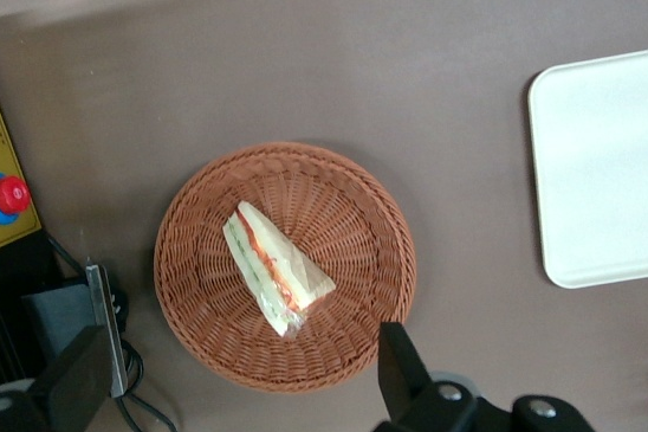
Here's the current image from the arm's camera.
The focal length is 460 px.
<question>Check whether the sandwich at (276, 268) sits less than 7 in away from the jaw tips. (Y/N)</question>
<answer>N</answer>
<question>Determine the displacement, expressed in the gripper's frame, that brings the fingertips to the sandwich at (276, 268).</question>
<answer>0.6 in to the left, 3.6 in down and 11.6 in forward</answer>
